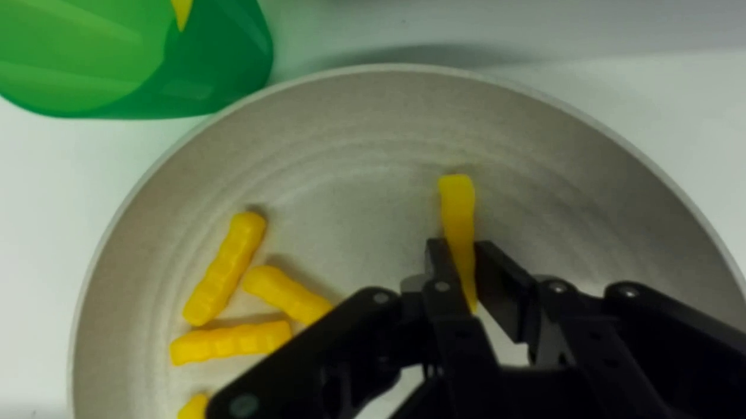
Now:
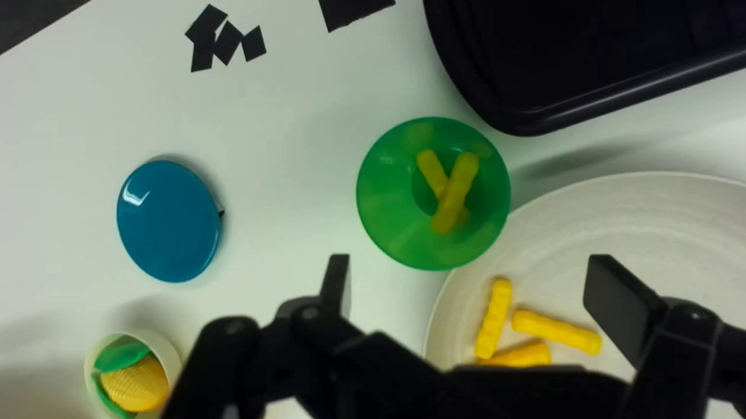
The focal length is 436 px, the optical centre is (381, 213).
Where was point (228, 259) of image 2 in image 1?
out of view
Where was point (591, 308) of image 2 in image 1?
on the gripper
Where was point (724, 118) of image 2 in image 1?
[606, 49]
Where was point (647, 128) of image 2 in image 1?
[505, 38]
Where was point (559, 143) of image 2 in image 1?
[384, 31]
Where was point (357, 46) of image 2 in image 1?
out of view
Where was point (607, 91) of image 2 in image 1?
out of view
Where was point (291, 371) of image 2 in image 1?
on the gripper
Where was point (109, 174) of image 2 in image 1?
out of view
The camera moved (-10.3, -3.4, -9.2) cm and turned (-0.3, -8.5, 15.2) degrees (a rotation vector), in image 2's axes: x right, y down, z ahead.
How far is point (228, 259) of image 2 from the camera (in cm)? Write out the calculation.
In image 1: out of view, so can't triangulate
Depth by eye ≈ 34.5 cm
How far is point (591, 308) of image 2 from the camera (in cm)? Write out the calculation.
In image 1: it moves with the camera, so can't triangulate
Depth by eye ≈ 15.5 cm
